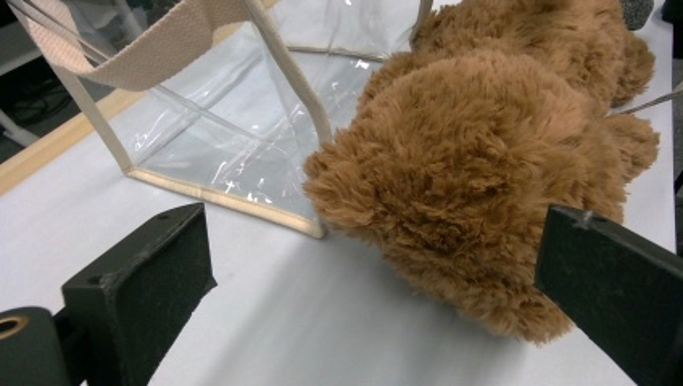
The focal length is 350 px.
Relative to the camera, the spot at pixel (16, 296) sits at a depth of 0.251 m.
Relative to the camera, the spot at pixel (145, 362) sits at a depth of 0.065 m.
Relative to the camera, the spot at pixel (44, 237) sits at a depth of 0.284 m.
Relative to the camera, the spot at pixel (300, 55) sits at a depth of 0.419 m.
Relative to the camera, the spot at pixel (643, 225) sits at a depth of 0.236 m.
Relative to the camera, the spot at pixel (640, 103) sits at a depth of 0.312 m.
